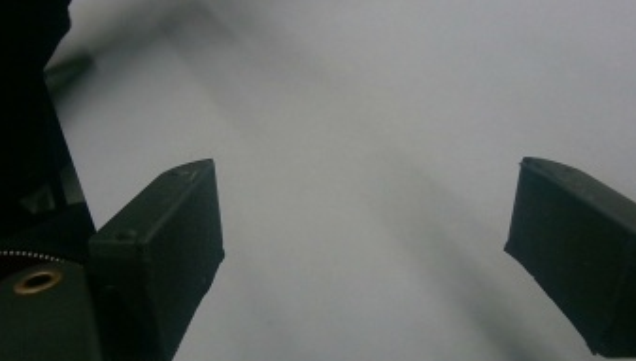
**Question:** Let me know the depth of pixel column 597, row 212.
1) 49 millimetres 2) 74 millimetres
**Answer:** 2

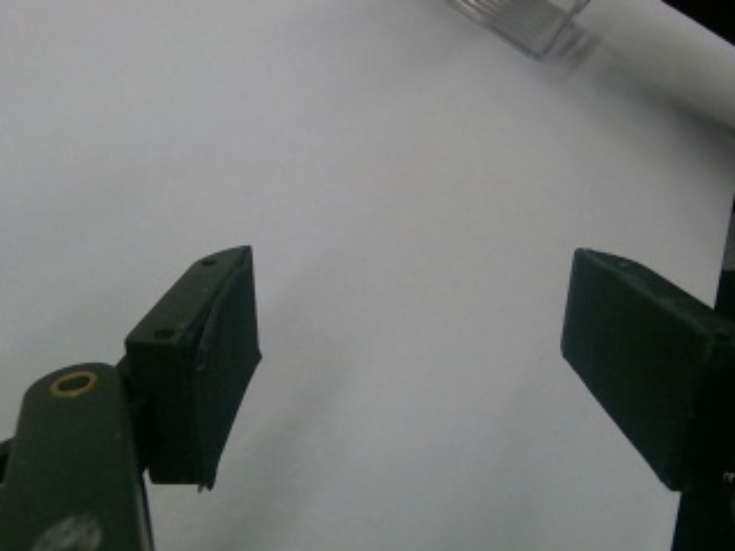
**Question:** Let me know the depth of pixel column 478, row 474.
1) 169 millimetres 2) 317 millimetres
**Answer:** 1

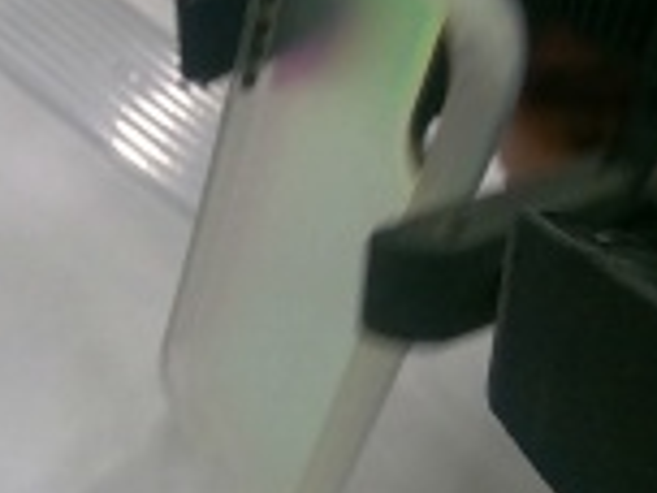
**Question:** Let me know the depth of pixel column 153, row 486.
1) 144 millimetres 2) 944 millimetres 3) 505 millimetres 4) 270 millimetres
**Answer:** 4

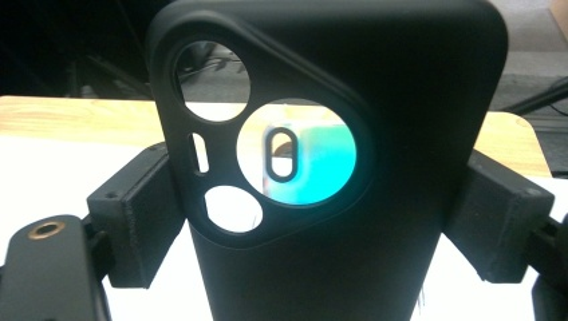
**Question:** Let me know the depth of pixel column 107, row 177.
1) 182 millimetres 2) 328 millimetres 3) 101 millimetres 4) 593 millimetres
**Answer:** 2

